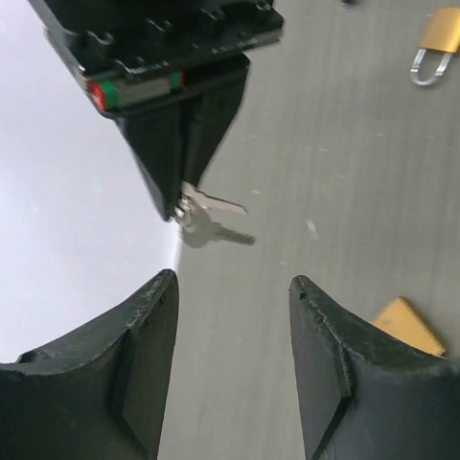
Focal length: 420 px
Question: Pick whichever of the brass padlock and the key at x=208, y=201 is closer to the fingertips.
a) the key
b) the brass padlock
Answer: a)

